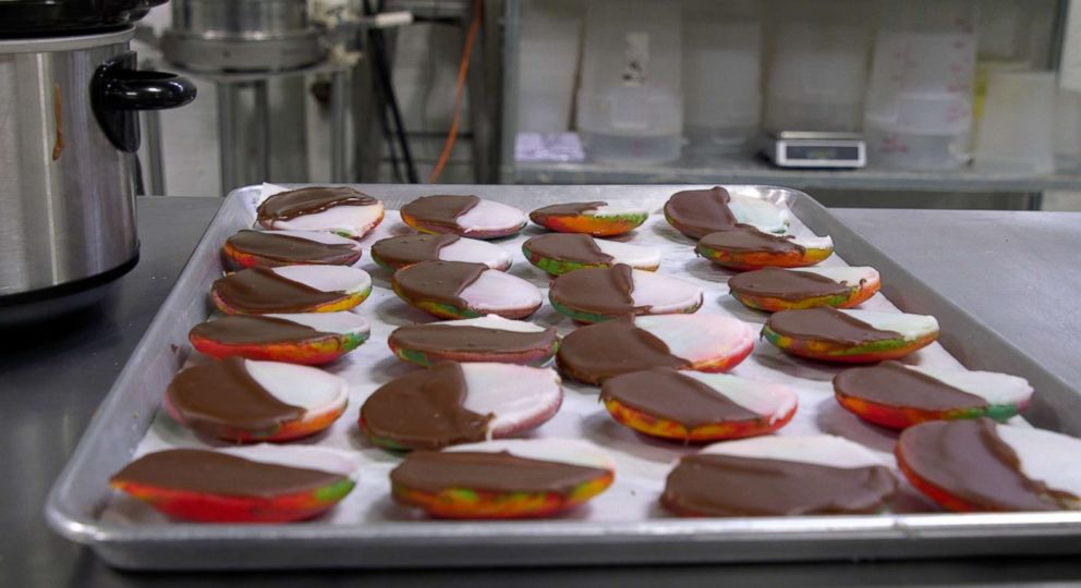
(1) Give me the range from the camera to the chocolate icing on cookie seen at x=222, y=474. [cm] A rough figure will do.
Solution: About 63 cm
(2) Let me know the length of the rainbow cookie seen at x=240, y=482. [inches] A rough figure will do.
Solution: About 4 in
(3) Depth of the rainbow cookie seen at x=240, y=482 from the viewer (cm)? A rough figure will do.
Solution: About 63 cm
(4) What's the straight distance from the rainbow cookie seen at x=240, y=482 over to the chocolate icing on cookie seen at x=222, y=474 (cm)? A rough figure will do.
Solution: About 1 cm
